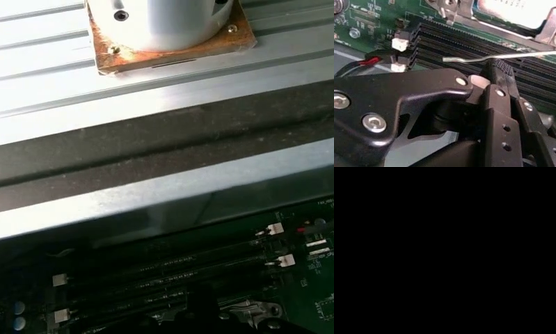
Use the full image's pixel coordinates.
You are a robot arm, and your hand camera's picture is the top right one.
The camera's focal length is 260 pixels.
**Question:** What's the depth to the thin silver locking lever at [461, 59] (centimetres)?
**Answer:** The camera is 18.4 centimetres from the thin silver locking lever at [461, 59].

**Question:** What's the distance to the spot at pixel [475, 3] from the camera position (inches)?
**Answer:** Maybe 5.9 inches.

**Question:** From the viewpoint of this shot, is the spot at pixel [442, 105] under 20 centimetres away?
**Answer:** yes

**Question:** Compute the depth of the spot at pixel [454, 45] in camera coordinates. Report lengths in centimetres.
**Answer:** The spot at pixel [454, 45] sits about 17.9 centimetres away.

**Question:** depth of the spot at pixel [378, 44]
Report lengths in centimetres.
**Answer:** 20.1 centimetres from the camera.

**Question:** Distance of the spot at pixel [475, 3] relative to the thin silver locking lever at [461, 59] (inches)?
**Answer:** ~1.8 inches

